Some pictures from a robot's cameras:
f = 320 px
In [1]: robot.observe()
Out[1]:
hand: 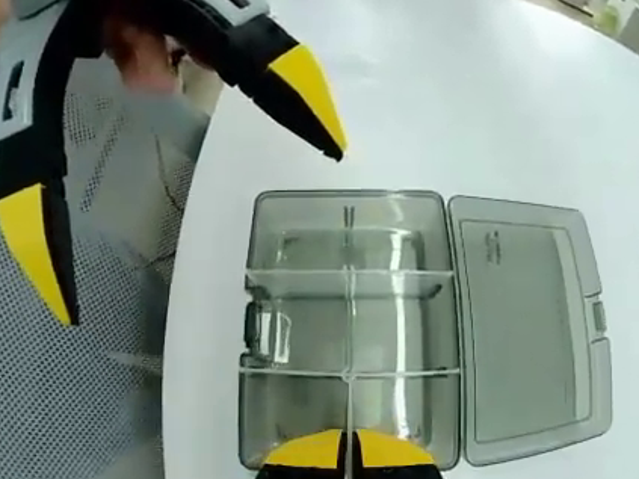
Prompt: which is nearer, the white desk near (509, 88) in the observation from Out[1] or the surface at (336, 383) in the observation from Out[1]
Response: The surface at (336, 383) in the observation from Out[1].

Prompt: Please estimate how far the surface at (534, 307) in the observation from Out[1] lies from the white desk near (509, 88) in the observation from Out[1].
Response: 0.279 m.

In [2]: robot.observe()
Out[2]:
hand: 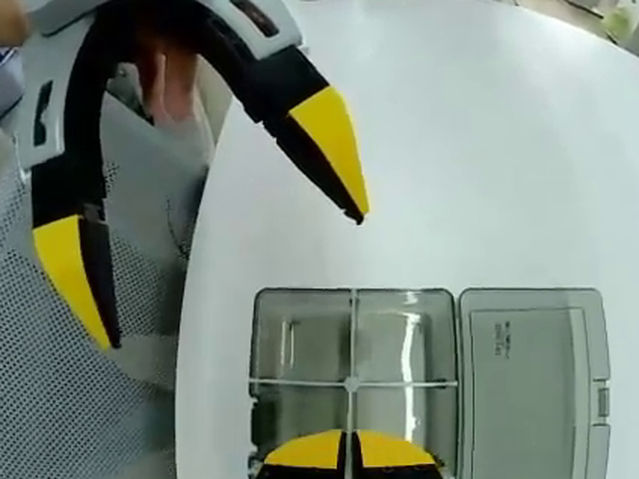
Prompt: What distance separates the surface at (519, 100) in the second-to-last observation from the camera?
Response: 0.295 m.

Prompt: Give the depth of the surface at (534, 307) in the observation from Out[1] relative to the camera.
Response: 0.176 m.

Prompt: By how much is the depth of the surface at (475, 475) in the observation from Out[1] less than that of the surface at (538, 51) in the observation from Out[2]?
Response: 0.210 m.

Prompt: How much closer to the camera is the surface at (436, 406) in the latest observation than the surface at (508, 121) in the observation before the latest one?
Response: 0.103 m.

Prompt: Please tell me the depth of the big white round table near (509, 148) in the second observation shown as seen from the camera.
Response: 0.270 m.

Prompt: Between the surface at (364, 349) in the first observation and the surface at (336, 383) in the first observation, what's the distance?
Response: 0.029 m.

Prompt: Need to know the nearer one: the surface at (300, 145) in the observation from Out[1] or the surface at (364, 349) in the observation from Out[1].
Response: The surface at (364, 349) in the observation from Out[1].

